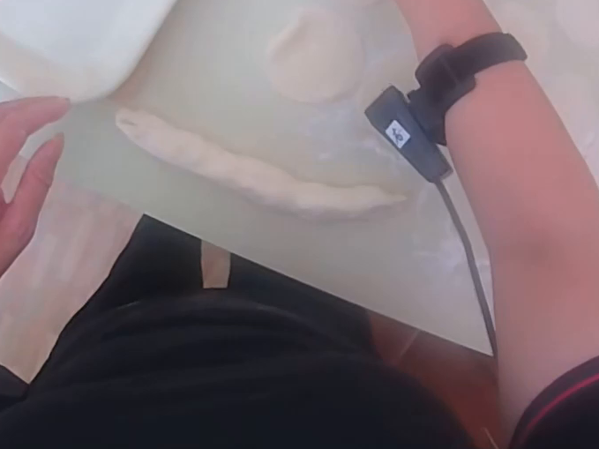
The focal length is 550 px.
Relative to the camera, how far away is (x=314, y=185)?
1.452 feet

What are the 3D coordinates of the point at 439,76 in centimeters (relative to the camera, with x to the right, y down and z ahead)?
(8.6, -8.8, 31.3)

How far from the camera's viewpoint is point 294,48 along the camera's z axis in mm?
404

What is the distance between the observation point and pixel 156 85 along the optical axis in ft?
1.255

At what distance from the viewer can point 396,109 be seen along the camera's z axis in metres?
0.358

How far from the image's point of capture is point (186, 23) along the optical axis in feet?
1.219

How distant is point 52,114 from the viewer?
0.299 m

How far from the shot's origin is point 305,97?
1.388 feet

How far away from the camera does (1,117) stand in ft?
0.898

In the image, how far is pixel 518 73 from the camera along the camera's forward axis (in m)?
0.309
